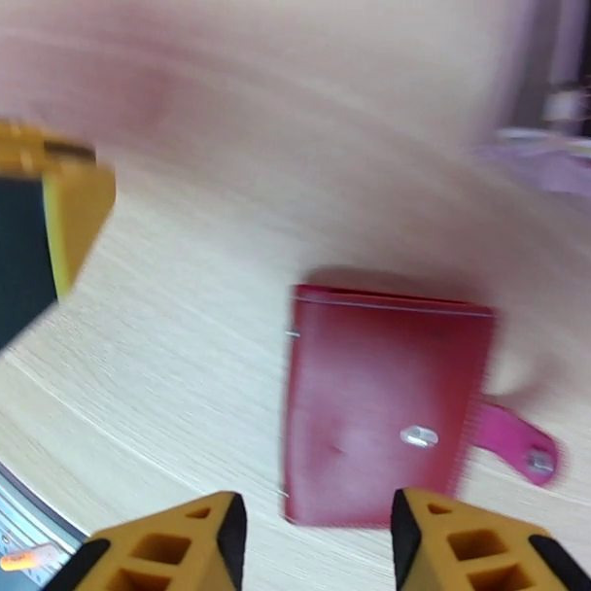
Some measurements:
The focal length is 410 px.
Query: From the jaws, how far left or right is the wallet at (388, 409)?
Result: right by 2.6 cm
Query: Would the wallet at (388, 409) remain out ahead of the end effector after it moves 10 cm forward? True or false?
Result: false
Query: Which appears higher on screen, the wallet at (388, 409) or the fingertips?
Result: the wallet at (388, 409)
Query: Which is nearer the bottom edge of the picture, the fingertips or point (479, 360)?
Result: the fingertips
